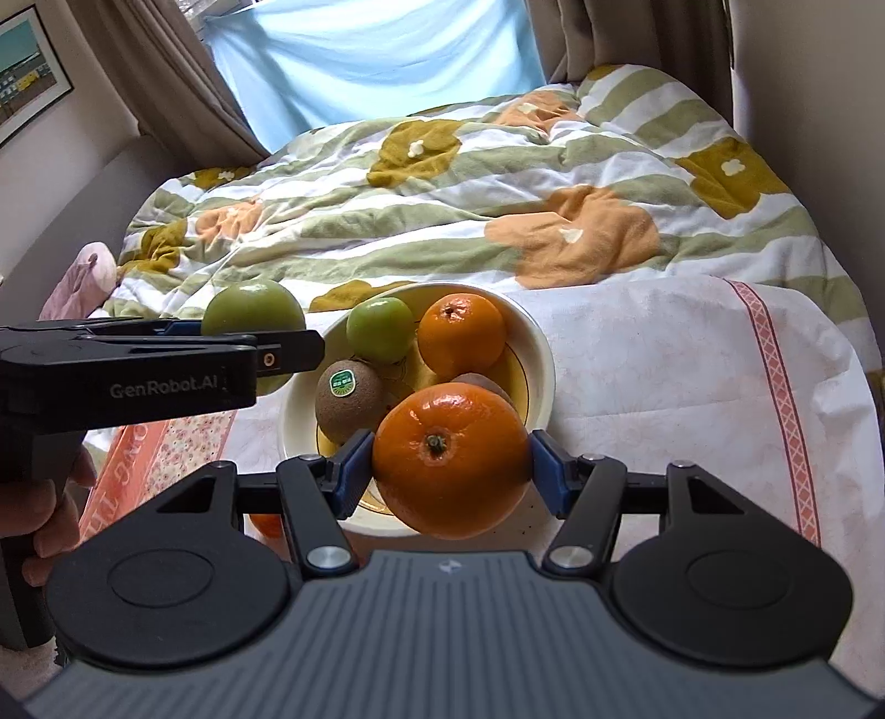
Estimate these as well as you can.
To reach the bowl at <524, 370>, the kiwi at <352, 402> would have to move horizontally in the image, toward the right.
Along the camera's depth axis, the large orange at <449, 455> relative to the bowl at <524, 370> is closer.
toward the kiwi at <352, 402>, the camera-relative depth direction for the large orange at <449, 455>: farther
